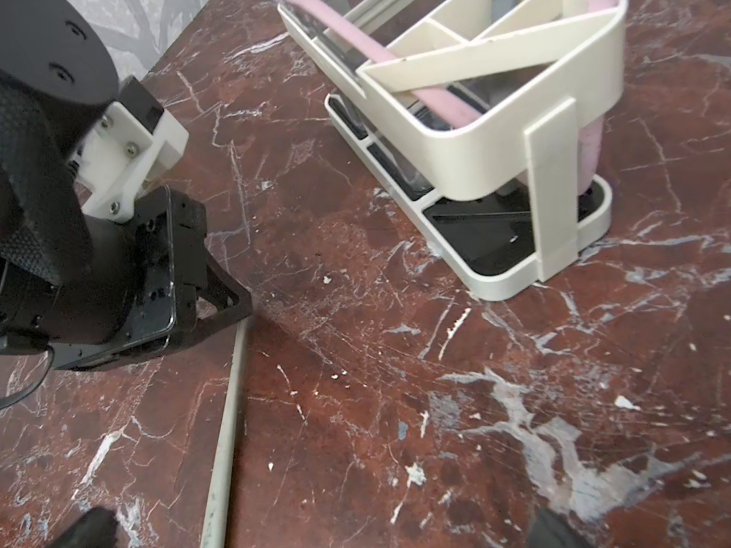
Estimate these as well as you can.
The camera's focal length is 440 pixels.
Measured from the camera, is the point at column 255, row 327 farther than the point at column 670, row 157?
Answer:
Yes.
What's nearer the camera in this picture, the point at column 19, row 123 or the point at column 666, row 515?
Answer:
point at column 19, row 123
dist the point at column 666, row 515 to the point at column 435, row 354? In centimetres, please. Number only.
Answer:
10.8
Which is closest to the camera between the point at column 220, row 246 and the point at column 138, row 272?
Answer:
point at column 138, row 272
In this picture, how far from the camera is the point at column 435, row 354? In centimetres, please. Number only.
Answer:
24.3
